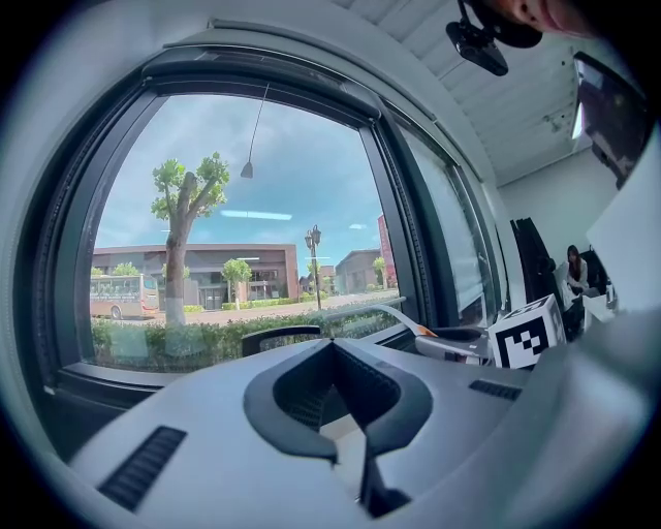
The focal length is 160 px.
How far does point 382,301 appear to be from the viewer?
15.92 inches

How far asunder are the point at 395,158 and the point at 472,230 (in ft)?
5.885

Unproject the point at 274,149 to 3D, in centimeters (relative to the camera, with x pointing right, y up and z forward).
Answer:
(-14.9, 30.9, 35.1)

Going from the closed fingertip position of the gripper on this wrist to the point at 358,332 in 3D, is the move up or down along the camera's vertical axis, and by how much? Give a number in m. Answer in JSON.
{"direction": "down", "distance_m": 0.104}

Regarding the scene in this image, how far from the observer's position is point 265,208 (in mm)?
320

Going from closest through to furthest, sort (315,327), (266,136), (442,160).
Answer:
1. (315,327)
2. (266,136)
3. (442,160)

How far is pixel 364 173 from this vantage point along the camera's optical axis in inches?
19.30

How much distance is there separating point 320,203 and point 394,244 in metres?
0.237

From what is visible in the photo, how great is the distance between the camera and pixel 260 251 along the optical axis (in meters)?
0.298

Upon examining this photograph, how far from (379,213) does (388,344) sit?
379 mm

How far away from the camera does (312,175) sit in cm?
39.0

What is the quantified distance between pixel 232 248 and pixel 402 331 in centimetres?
41.3

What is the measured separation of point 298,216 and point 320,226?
58 mm

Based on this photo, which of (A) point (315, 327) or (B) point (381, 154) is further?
(B) point (381, 154)

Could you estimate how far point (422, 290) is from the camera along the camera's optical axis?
0.364 m

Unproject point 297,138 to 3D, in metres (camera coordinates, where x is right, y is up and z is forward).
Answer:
(-0.096, 0.379, 0.392)

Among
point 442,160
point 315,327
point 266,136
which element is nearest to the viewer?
point 315,327

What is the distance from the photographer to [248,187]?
307 millimetres

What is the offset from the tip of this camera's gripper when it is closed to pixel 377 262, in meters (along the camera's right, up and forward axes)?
(0.126, 0.056, 0.318)

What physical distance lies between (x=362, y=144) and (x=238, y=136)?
0.456 metres

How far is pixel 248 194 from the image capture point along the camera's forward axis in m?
0.305

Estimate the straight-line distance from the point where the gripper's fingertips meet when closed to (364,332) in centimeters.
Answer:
26.8

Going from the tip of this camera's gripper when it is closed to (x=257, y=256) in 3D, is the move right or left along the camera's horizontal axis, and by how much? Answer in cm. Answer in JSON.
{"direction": "left", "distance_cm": 15.1}

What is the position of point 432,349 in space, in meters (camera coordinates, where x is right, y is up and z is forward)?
(0.145, -0.122, 0.181)

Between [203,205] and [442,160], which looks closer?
[203,205]

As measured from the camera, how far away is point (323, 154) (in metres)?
0.424

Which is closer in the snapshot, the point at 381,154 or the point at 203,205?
the point at 203,205
